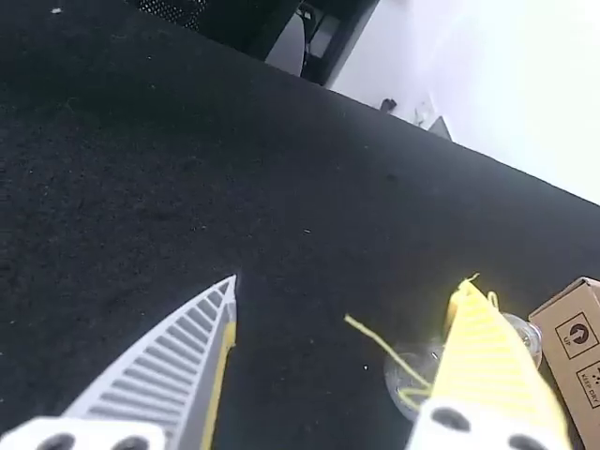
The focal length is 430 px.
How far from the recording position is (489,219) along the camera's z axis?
38.4cm

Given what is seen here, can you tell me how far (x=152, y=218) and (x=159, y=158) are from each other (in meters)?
0.05

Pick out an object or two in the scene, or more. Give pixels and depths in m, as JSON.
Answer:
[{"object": "box", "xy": [574, 330], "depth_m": 0.275}]

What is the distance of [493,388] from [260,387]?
0.426 feet

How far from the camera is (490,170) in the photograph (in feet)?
1.48

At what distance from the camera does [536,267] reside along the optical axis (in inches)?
14.27

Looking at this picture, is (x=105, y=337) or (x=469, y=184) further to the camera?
(x=469, y=184)

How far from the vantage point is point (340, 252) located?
0.28 meters

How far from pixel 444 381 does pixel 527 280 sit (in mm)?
298

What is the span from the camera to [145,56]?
0.32 metres

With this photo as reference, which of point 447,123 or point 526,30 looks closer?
point 526,30

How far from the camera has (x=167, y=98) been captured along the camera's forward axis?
0.992 ft

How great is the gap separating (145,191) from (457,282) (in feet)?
0.72

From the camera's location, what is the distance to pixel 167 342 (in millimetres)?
99

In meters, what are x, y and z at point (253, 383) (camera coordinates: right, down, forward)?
(-0.016, 0.075, 0.196)

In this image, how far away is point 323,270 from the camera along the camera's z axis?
25.9cm

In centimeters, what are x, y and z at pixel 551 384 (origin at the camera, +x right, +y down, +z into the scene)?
(17.1, 10.7, 27.6)

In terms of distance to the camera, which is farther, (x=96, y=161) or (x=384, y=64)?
(x=384, y=64)
